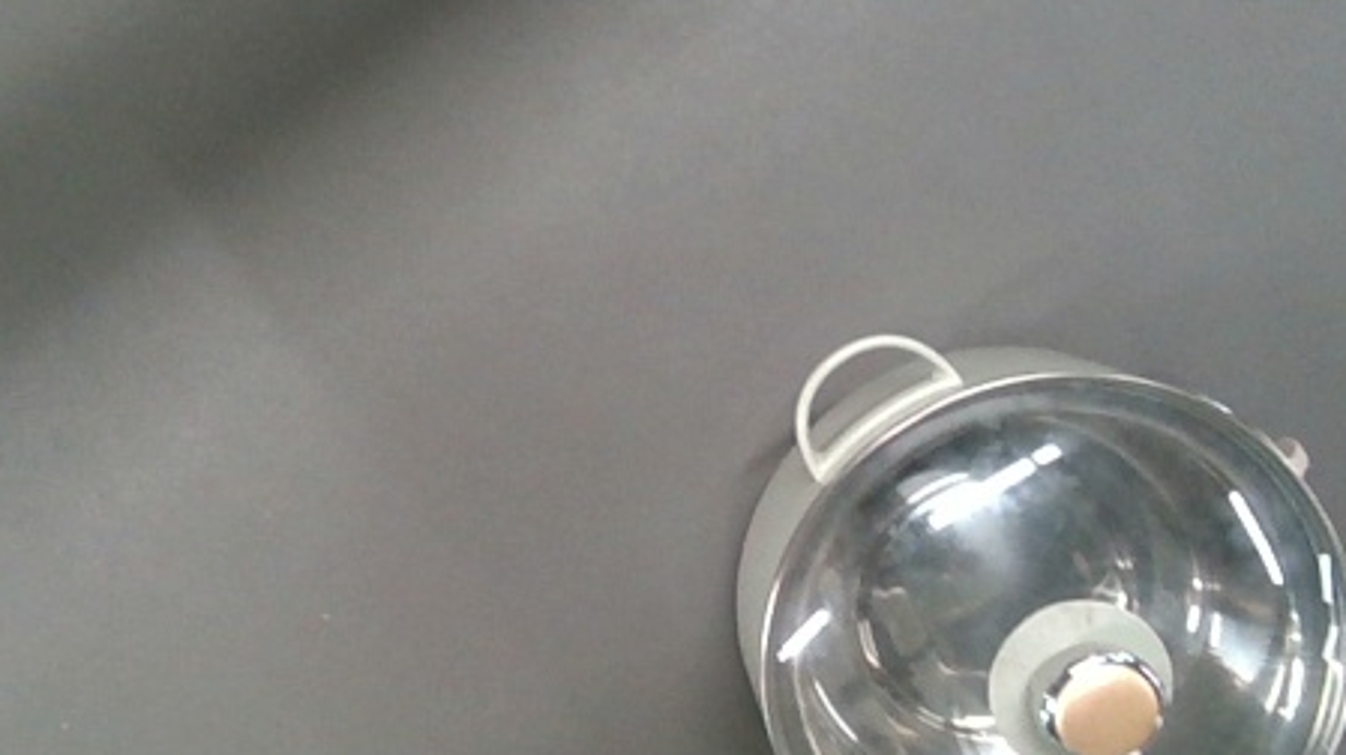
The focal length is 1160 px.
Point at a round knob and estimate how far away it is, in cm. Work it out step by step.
Location: (1104, 705)
Opposite edges: (1066, 748), (1144, 669)
Apparent span = √((1144 − 1066)² + (748 − 669)²) = 111 px
Real span ≈ 4.0 cm
Depth = focal length × real span / apparent span = 1160 × 4.0 / 111 = 41.8 cm
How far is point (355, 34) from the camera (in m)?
0.574
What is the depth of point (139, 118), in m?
0.586
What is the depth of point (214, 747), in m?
0.635
